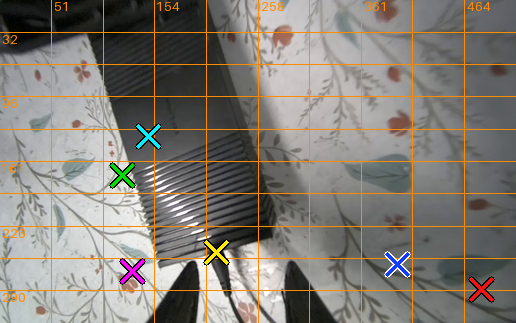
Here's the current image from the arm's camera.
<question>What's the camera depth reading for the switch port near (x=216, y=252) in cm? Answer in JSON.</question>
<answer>{"answer_cm": 10.3}</answer>
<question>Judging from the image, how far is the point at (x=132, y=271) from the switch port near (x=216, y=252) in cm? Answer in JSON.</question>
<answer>{"answer_cm": 8.5}</answer>
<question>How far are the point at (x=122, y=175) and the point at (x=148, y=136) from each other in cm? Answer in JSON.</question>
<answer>{"answer_cm": 5.1}</answer>
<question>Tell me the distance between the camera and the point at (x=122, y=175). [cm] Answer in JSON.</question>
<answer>{"answer_cm": 13.7}</answer>
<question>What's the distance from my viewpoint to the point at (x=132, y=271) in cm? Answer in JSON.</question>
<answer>{"answer_cm": 14.1}</answer>
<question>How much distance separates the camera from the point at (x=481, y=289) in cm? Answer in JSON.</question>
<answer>{"answer_cm": 11.4}</answer>
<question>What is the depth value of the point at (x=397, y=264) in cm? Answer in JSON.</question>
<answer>{"answer_cm": 11.8}</answer>
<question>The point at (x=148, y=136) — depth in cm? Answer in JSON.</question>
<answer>{"answer_cm": 10.7}</answer>
